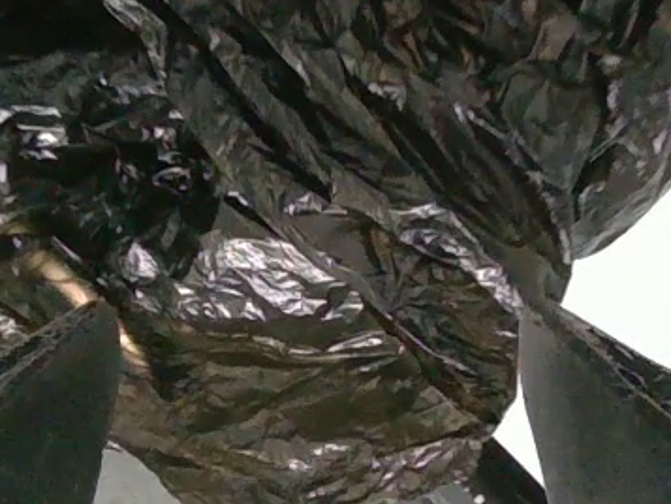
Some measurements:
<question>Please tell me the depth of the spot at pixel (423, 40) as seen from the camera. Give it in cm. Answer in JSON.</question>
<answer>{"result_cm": 16.3}</answer>
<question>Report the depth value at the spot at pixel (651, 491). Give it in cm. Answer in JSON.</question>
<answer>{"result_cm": 9.0}</answer>
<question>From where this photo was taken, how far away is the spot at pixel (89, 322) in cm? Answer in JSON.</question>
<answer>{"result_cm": 12.9}</answer>
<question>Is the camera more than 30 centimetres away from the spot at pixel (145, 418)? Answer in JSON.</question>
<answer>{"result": false}</answer>
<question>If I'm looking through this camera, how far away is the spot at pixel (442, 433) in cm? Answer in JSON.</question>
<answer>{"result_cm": 18.4}</answer>
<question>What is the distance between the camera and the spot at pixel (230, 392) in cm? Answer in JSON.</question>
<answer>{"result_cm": 21.6}</answer>
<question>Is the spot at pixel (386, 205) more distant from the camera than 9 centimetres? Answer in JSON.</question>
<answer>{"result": true}</answer>
